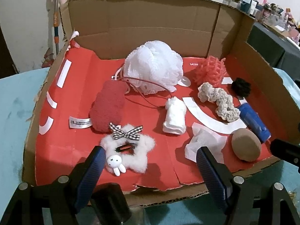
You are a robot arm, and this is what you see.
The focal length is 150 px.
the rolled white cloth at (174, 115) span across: 2.4cm.
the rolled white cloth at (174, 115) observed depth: 18.6cm.
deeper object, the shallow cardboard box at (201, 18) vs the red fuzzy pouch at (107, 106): The shallow cardboard box.
